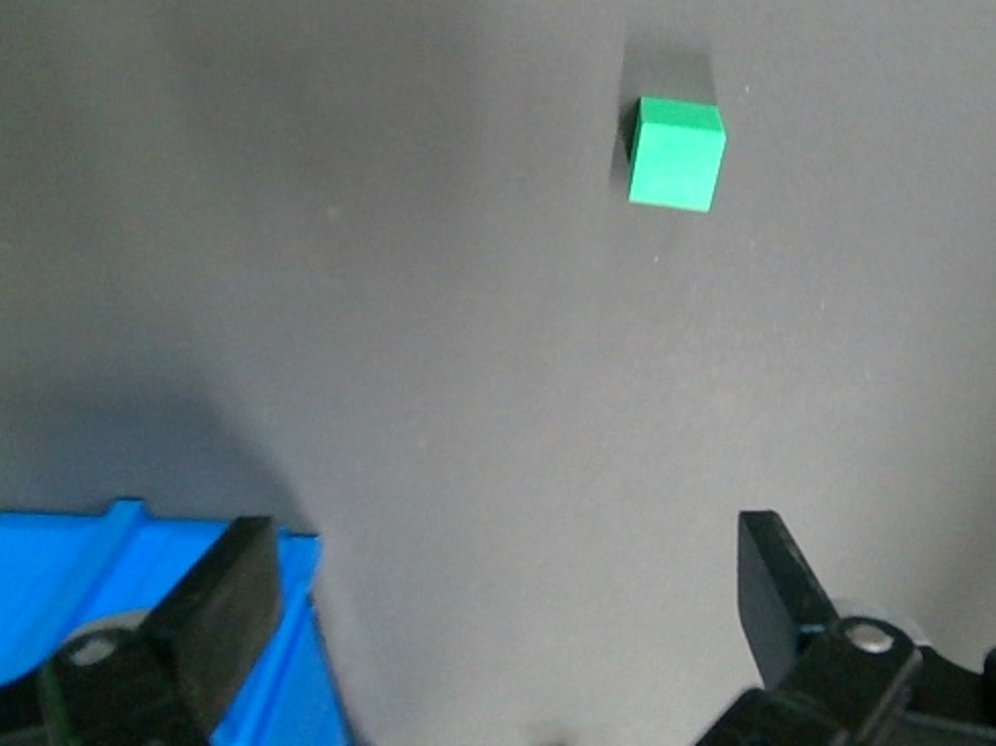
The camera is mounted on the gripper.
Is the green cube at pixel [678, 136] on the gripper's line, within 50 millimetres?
No

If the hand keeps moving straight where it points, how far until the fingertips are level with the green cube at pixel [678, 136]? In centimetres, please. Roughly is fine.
17 centimetres

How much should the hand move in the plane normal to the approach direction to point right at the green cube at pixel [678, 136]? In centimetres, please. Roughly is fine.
Right 6 centimetres; up 10 centimetres

